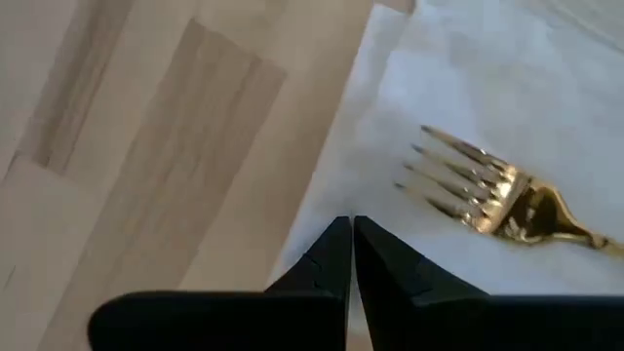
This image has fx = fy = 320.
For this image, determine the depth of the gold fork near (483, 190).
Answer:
10.6 centimetres.
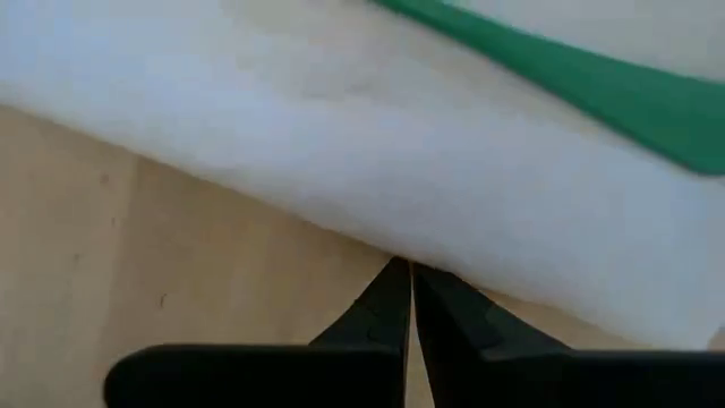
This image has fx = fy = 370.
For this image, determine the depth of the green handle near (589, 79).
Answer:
9.8 centimetres.
